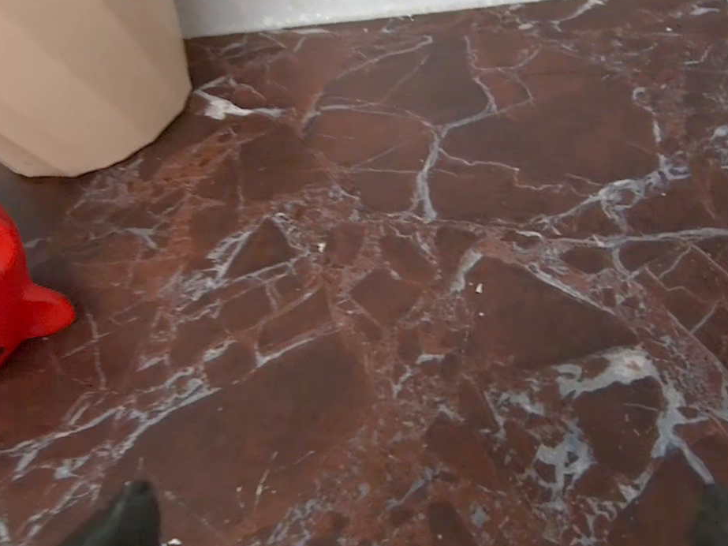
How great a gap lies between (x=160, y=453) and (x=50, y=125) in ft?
0.70

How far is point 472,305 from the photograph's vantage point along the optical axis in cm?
30.4

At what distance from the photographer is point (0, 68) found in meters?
0.32

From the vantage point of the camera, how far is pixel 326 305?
0.32 meters

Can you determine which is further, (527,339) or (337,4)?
(337,4)

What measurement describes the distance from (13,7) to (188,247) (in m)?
0.16

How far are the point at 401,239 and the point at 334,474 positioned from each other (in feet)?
0.43

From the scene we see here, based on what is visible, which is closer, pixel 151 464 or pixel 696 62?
pixel 151 464

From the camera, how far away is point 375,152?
0.38 metres

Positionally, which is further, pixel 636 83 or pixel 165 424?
pixel 636 83

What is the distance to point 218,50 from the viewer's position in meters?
0.48

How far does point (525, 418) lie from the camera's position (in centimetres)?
26.7

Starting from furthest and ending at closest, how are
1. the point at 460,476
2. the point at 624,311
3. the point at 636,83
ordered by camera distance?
the point at 636,83, the point at 624,311, the point at 460,476

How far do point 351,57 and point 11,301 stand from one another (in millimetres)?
288

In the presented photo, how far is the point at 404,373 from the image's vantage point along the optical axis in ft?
0.95

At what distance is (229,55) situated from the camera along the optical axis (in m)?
0.47

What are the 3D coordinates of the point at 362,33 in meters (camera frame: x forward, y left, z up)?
(0.459, 0.000, 0.201)

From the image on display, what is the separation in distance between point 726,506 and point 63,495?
29.8cm

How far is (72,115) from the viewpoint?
0.36 m

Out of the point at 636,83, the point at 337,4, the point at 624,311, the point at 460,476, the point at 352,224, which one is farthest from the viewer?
the point at 337,4

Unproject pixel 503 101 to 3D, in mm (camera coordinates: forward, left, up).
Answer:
(387, -108, 123)

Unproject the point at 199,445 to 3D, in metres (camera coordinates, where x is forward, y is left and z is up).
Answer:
(0.292, 0.080, -0.079)

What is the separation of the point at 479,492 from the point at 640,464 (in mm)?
76
